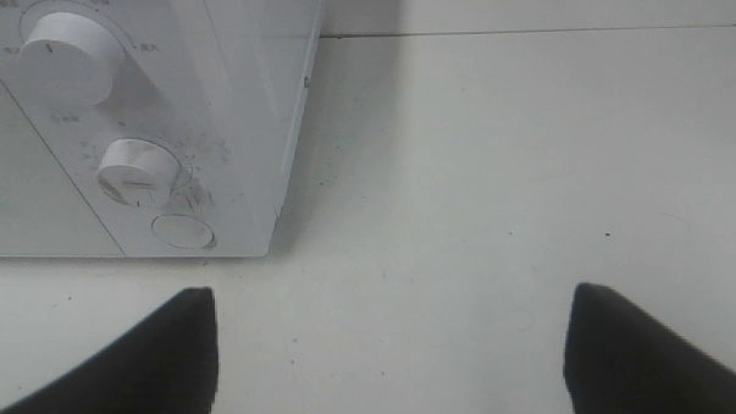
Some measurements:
**Question:** Still short of the round button at (71, 58) after the jaws advance 8.3 cm straight ahead?
**Answer:** Yes.

**Question:** Am I supposed to move up or down in my camera frame to point at the round button at (71, 58)?
**Answer:** Up.

**Question:** In which lateral direction, left or right, does the round button at (71, 58) sit relative to the gripper?
**Answer:** Left.

